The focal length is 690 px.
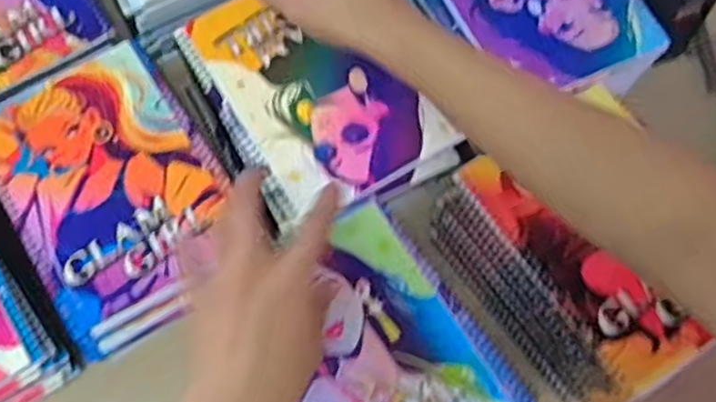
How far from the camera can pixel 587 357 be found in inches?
20.77

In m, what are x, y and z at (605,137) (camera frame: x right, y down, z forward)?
(0.129, -0.033, 0.386)

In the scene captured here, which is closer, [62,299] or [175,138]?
[62,299]

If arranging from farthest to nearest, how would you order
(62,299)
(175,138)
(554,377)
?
1. (554,377)
2. (175,138)
3. (62,299)

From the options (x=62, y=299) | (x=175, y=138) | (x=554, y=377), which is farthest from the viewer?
(x=554, y=377)

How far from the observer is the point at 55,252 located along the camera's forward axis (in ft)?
1.621

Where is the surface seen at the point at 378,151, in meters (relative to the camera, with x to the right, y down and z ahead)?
(0.014, -0.038, 0.547)

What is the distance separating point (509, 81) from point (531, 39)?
22.1cm

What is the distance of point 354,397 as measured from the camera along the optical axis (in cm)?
48.1

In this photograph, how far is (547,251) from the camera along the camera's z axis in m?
0.540

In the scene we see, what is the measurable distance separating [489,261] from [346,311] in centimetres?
14.0

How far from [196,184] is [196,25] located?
5.42 inches

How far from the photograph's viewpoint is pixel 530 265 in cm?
53.7

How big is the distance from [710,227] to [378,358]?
0.739ft

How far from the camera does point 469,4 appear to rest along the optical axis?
0.611 meters

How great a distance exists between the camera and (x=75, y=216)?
1.661ft

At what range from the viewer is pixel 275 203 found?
20.98 inches

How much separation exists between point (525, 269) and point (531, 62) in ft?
0.572

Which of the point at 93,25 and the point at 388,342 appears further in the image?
the point at 93,25

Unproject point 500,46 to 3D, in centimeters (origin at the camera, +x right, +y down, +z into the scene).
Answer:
(11.6, -12.7, 60.0)

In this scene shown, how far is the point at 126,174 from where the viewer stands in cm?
52.3

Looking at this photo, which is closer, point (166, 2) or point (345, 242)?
point (345, 242)

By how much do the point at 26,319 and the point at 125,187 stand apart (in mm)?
122
